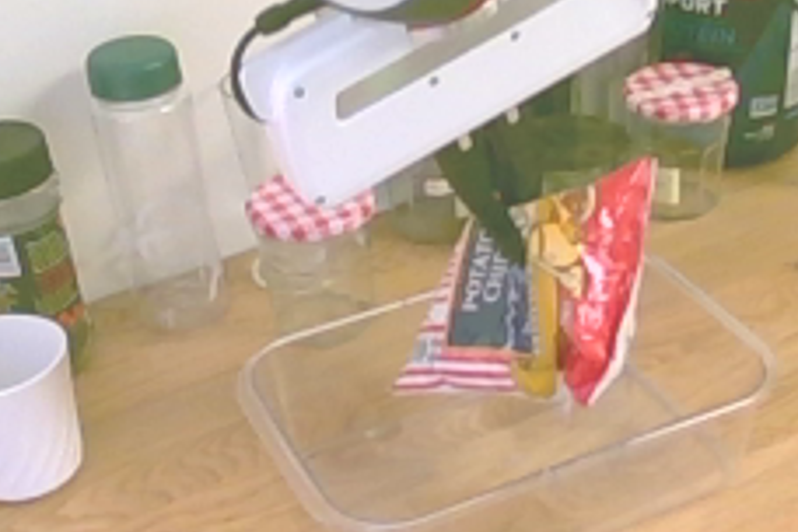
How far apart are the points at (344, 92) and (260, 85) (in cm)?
3.8
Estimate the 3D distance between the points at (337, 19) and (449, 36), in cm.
5.3
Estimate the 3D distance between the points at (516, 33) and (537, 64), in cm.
2.1
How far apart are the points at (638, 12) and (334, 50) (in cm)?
15.8
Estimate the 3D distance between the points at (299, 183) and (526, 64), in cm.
12.3
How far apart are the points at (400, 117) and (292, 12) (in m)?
0.071
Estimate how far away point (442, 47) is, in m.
0.638
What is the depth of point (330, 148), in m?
0.639
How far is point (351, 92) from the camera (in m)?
0.631
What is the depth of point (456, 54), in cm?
64.1
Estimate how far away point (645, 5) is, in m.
0.671
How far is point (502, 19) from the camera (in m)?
0.644
